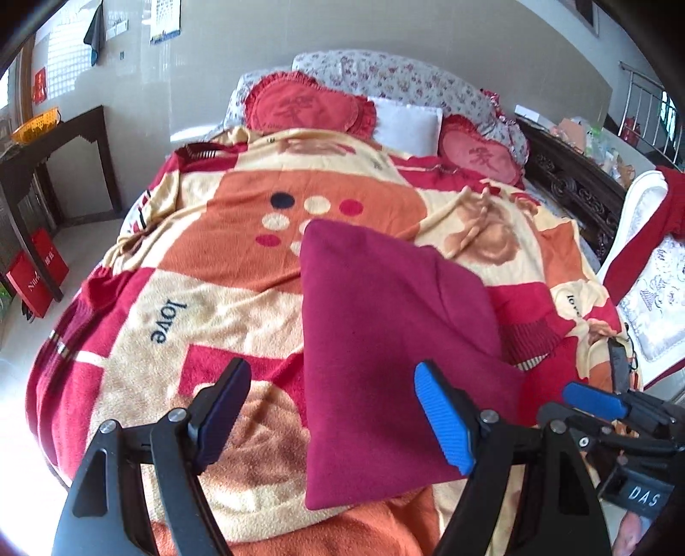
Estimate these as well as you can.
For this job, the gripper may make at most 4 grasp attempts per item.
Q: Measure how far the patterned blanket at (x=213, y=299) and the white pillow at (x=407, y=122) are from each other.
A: About 85.1 cm.
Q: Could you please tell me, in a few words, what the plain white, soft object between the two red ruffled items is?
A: A white pillow
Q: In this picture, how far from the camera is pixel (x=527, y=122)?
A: About 92.7 cm.
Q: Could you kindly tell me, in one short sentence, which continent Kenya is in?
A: Kenya is in Africa.
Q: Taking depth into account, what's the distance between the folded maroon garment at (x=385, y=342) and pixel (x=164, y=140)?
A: About 158.7 cm.
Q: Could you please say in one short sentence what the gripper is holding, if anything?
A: The gripper isn't holding anything; its jaws are open.
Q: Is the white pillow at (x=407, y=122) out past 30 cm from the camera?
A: Yes.
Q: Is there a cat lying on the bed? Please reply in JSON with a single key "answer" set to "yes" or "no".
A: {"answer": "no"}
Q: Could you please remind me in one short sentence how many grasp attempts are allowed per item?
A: At most 4 grasp attempts are allowed per item.
